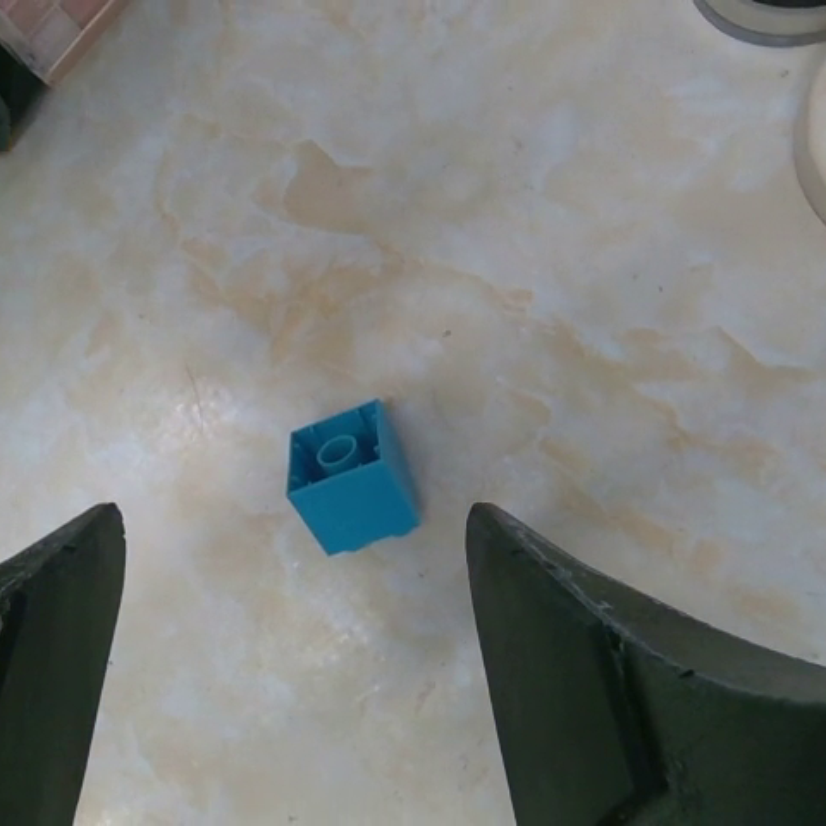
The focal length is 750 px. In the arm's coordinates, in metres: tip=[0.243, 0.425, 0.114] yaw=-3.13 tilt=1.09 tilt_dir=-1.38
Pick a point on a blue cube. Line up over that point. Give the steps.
Blue cube: pixel (348, 486)
Going straight down, the gripper lands at: (388, 534)
Offset right in the picture ≈ -0.008 m
Offset up in the picture ≈ 0.013 m
Picture right, in the arm's axes = (cos(yaw), sin(yaw)) = (cos(-3.13), sin(-3.13)) = (-1.000, -0.012)
Picture up, in the arm's axes = (-sin(yaw), cos(yaw)) = (0.012, -1.000)
Move = offset right × picture right + offset up × picture up = -0.008 × (-1.000, -0.012) + 0.013 × (0.012, -1.000) = (0.008, -0.013) m
New position = tip + move = (0.243, 0.425) + (0.008, -0.013) = (0.251, 0.412) m
Distance to move = √(0.008² + (-0.013)²) = 0.015 m
Lined up before the move (within 0.02 m)? 0.015 < 0.02, so yes
